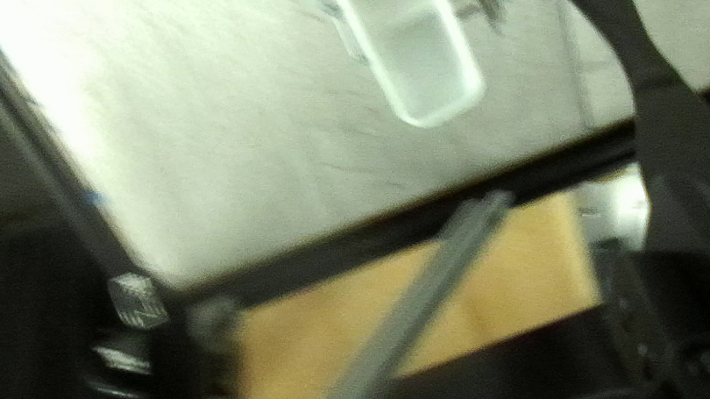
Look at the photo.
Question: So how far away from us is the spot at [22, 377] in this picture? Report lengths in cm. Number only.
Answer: 131.2

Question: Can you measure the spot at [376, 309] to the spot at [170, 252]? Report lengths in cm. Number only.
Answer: 15.8

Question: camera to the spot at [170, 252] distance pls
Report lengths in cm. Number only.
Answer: 63.4

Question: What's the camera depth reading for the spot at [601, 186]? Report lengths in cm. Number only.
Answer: 65.0

